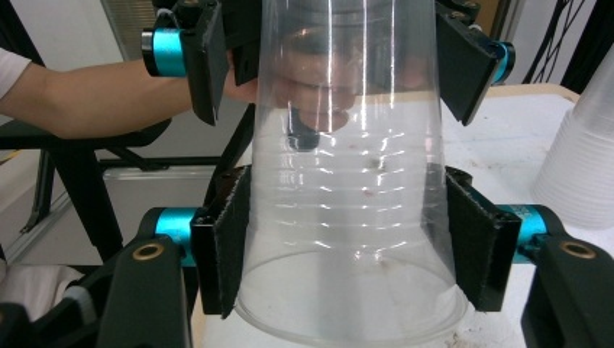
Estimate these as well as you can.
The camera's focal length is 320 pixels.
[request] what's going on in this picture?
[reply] a clear plastic cup is held between black gripper pads with teal parts, with someone's arm and hand behind it and a white table nearby.
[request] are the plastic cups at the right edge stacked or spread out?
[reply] stacked together
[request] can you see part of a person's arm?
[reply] yes, on the left
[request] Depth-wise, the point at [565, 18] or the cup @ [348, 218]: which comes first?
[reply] The cup @ [348, 218].
